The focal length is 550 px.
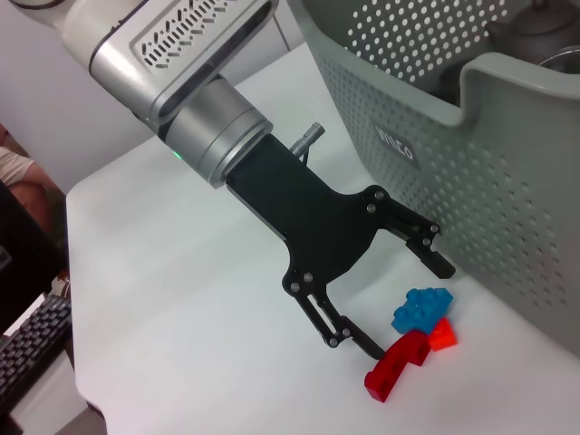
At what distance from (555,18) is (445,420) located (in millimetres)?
338

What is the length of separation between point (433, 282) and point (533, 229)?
14.0 cm

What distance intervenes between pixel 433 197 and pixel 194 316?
0.764 feet

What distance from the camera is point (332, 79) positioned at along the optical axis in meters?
0.401

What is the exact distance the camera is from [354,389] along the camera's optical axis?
34.8 centimetres

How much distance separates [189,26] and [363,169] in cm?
26.5

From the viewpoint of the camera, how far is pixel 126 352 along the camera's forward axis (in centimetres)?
46.6

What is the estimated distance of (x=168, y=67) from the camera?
0.269 m

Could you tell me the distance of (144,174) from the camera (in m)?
0.690

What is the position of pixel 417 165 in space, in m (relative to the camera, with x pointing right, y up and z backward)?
(0.071, 0.032, -0.321)

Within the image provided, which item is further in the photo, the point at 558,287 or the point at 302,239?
the point at 302,239

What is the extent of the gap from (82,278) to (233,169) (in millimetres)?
337

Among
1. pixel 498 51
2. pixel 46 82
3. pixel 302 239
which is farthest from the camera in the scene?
pixel 46 82

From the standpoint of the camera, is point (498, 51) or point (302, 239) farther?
point (498, 51)

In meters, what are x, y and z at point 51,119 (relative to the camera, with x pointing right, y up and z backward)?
(-0.330, 0.137, -0.750)

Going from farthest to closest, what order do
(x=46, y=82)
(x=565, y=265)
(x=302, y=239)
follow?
(x=46, y=82) > (x=302, y=239) > (x=565, y=265)

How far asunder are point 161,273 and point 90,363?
10.0cm

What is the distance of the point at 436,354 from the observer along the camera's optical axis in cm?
34.1

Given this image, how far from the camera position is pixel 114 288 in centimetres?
54.0

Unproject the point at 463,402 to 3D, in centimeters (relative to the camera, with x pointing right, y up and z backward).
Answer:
(9.5, -10.3, -31.2)

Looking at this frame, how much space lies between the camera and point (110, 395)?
43.9cm

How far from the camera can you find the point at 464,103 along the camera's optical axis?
0.720 ft

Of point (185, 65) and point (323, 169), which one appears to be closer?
point (185, 65)
